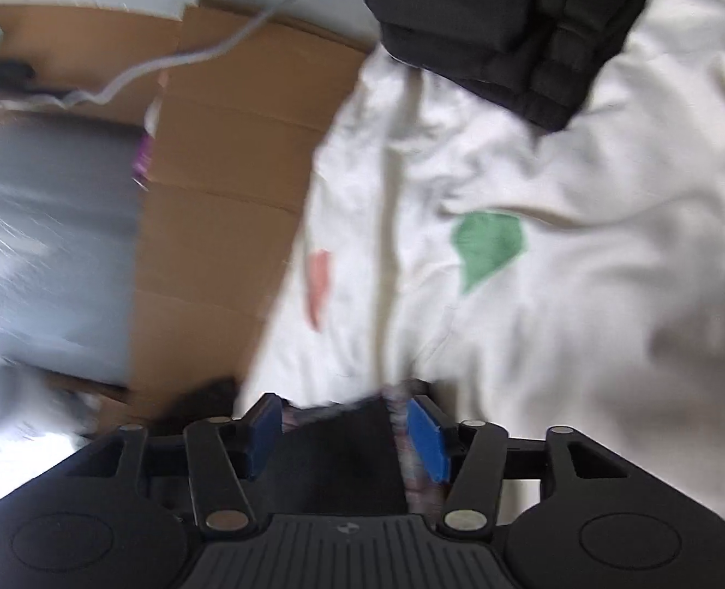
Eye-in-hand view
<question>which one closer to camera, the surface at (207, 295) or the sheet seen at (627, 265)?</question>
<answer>sheet seen at (627, 265)</answer>
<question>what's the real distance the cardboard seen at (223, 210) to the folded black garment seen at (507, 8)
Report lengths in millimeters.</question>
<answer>434</answer>
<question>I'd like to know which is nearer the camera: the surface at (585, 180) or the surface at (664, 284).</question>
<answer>surface at (664, 284)</answer>
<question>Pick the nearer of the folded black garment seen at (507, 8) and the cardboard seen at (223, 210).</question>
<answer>folded black garment</answer>
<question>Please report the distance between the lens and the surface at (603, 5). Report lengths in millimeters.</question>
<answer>113</answer>
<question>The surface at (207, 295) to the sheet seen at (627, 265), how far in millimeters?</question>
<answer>592</answer>
